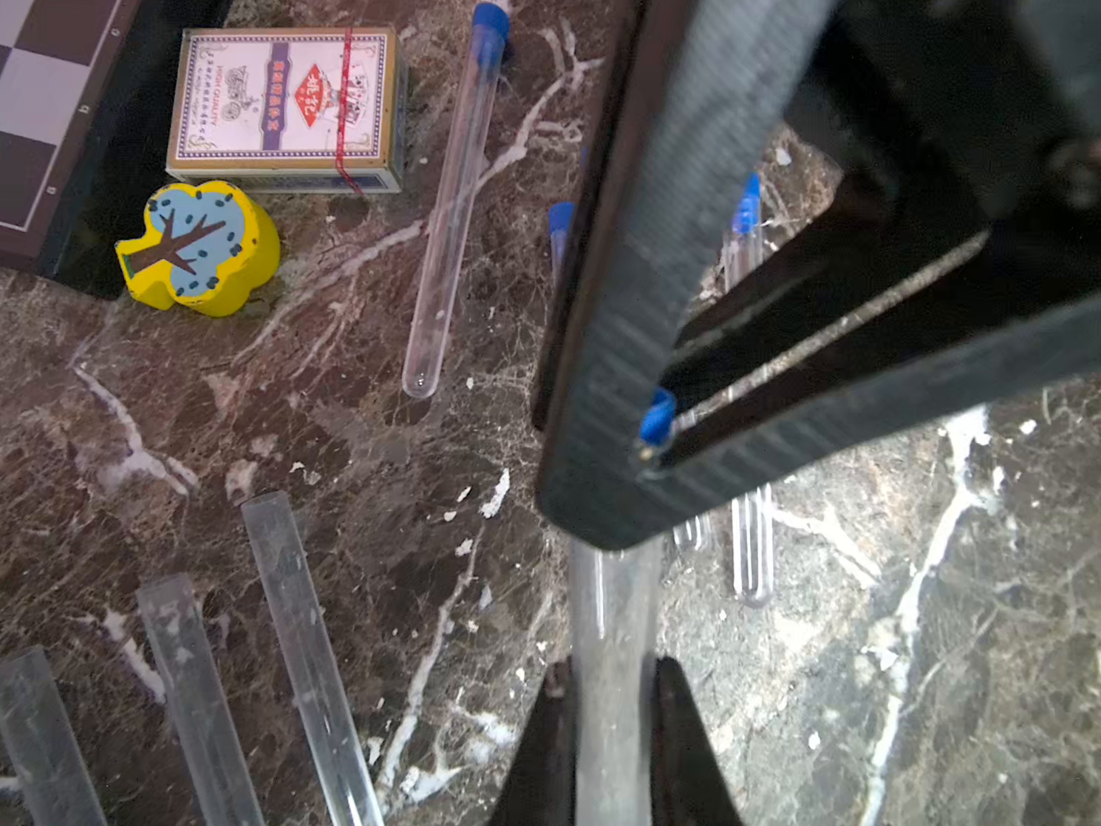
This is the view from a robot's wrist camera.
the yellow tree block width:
5.7 centimeters
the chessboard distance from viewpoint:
19.3 centimeters
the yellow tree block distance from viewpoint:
19.6 centimeters
